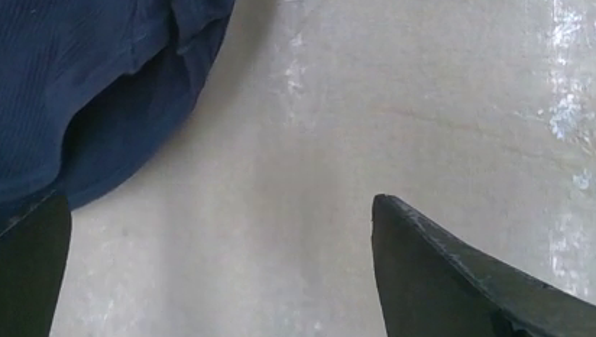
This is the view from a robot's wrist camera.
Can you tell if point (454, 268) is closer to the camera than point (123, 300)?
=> yes
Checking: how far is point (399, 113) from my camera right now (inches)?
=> 8.5 inches
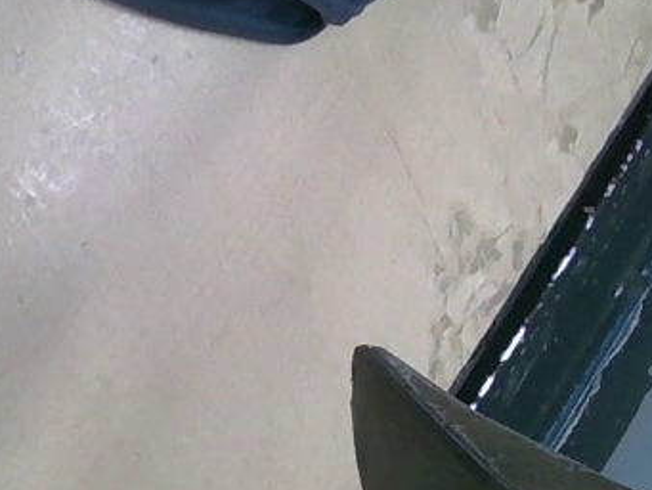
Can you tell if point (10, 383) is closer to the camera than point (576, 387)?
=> yes
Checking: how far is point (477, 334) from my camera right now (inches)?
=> 15.1 inches
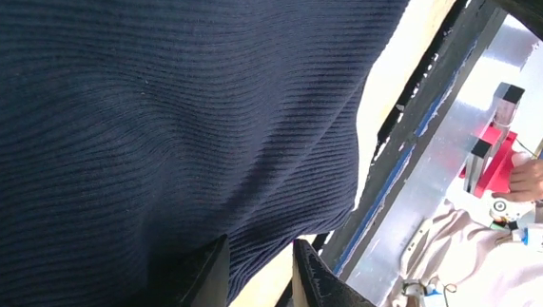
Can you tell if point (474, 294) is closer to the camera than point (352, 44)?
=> no
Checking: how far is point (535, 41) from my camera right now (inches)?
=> 28.4 inches
